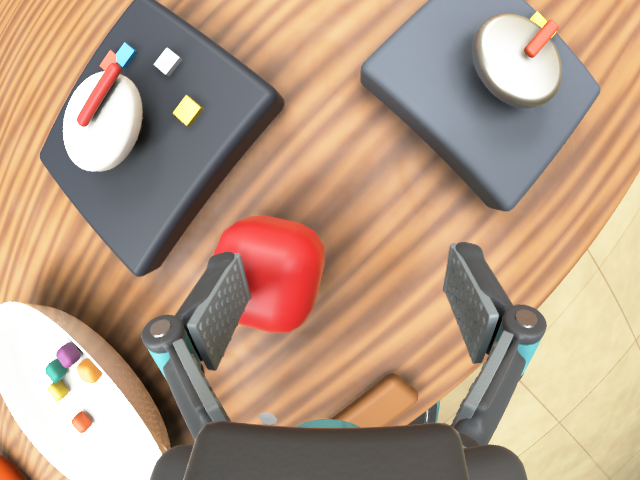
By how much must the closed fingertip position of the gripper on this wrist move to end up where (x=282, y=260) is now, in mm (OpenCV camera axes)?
(-26, -6, 9)

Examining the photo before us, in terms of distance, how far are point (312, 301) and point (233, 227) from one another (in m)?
0.052

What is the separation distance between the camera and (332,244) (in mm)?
195

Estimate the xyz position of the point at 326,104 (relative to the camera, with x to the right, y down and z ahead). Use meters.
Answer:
(0.004, -0.079, 0.180)

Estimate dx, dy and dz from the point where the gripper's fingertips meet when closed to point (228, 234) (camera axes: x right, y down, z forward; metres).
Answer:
(-0.052, -0.017, 0.015)

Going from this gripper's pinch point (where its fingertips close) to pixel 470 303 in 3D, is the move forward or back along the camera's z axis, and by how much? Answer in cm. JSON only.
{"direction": "back", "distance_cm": 3.0}

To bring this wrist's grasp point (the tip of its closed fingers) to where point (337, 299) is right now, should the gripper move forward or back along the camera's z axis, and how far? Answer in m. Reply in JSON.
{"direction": "forward", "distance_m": 0.066}

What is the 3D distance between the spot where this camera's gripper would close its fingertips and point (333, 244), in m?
0.061

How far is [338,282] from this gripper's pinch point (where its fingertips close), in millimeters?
65

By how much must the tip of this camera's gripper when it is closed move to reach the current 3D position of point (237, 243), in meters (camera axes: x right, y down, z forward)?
(-0.047, -0.013, 0.011)

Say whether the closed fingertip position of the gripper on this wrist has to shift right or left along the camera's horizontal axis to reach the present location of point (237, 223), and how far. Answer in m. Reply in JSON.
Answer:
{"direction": "left", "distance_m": 0.050}

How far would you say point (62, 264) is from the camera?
0.220 m

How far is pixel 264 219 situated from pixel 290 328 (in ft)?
0.183

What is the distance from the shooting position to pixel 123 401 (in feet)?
0.754

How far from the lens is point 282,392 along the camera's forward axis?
21.9 cm

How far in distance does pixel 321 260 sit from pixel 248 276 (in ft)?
0.120

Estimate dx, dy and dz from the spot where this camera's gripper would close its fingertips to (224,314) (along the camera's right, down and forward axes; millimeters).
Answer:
(-46, 13, -17)

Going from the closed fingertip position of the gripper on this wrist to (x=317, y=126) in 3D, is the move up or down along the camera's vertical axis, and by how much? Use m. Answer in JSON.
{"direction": "up", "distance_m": 0.080}

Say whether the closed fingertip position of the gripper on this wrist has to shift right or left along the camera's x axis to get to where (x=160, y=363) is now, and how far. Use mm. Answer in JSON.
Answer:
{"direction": "left", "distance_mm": 62}

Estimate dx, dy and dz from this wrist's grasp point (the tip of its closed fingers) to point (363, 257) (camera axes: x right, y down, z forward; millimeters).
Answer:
(16, -4, 60)
